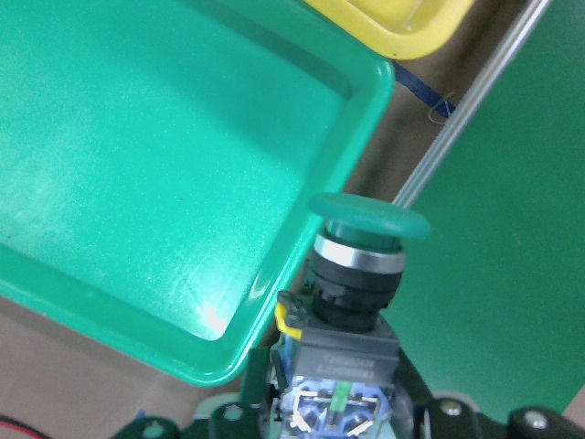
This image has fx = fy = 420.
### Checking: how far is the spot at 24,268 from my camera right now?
Roughly 276 millimetres.

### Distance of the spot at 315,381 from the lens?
Approximately 126 millimetres.

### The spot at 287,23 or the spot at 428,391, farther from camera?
Probably the spot at 287,23.

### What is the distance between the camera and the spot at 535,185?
232 millimetres or so.

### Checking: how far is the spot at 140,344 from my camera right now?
Depth: 275 millimetres.

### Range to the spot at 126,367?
Looks like 302 millimetres.

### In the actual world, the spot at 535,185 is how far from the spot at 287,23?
Approximately 175 millimetres.

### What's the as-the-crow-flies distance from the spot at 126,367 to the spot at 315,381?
It comes to 225 millimetres.

